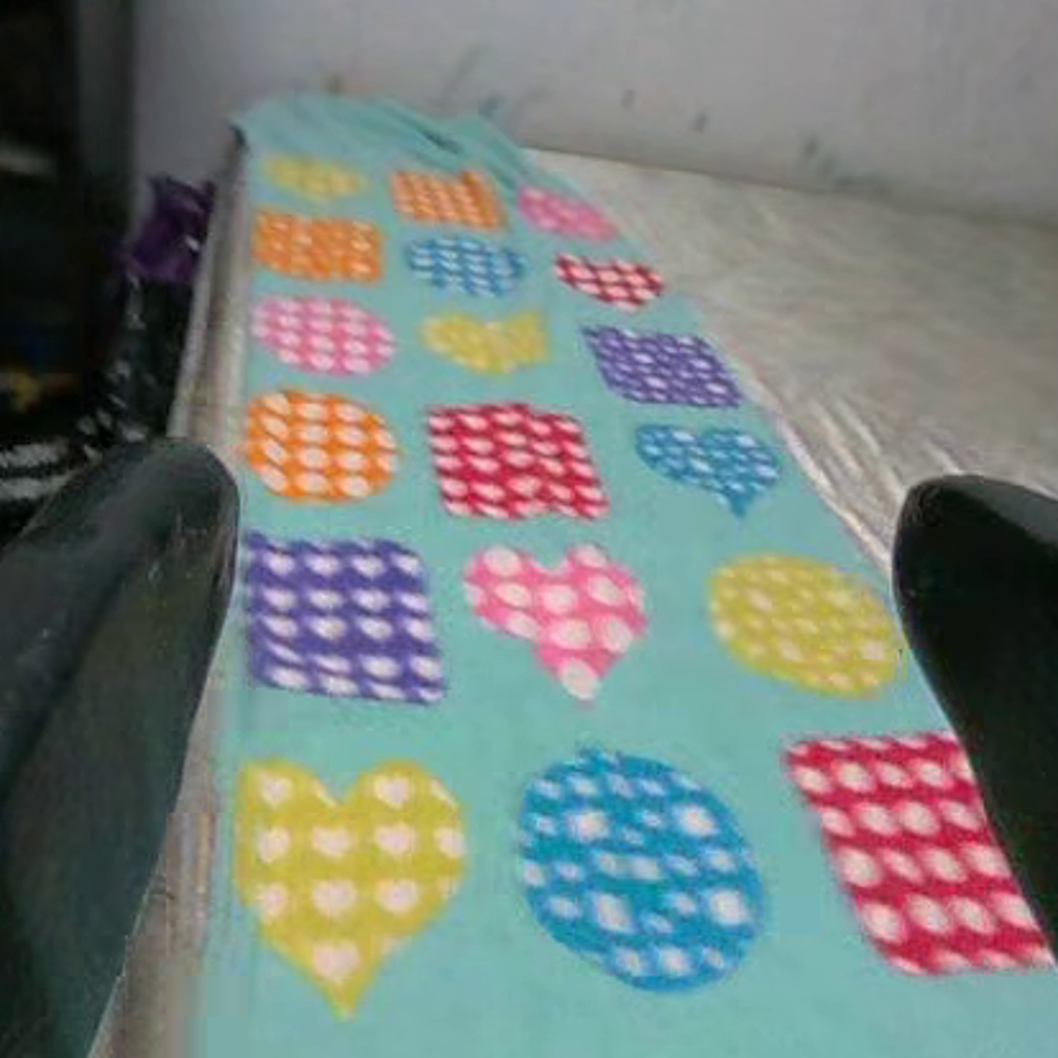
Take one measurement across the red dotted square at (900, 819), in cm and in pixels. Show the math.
Actual size ~ 13.8 cm
Endpoints: (865, 737), (965, 969)
Size in pixels = sqrt((965 - 865)**2 + (969 - 737)**2) = 253 px
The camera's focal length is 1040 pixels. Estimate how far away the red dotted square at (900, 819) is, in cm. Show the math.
Depth = focal length * actual size / size in pixels = 1040 * 13.8 / 253 = 56.7 cm
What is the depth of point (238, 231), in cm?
101.5
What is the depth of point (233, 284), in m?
0.93
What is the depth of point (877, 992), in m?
0.49
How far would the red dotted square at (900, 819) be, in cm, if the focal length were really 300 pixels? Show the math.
Depth = focal length * actual size / size in pixels = 300 * 13.8 / 253 = 16.4 cm
